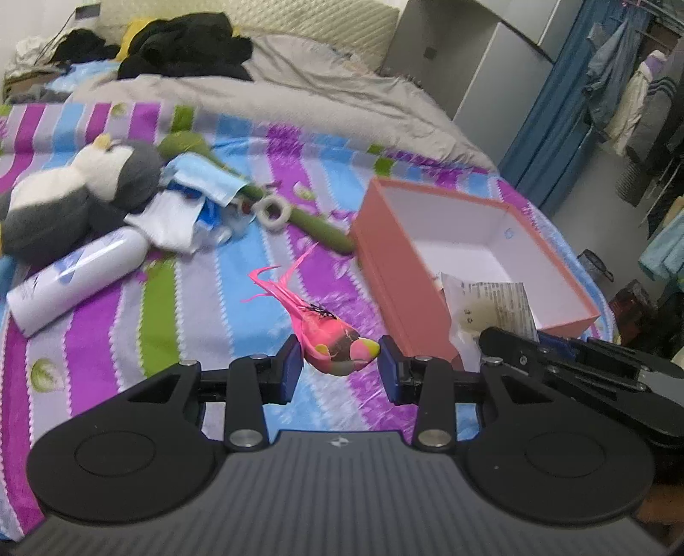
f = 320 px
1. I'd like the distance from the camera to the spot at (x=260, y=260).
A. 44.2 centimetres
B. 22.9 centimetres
A
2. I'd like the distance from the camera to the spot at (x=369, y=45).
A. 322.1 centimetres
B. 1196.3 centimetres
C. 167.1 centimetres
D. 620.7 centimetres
C
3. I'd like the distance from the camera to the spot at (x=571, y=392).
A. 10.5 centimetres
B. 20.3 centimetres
A
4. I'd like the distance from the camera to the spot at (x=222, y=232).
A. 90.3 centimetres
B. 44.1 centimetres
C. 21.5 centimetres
B
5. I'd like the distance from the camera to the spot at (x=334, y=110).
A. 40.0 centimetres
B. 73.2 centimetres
B
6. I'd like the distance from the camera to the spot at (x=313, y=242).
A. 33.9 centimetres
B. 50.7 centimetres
B
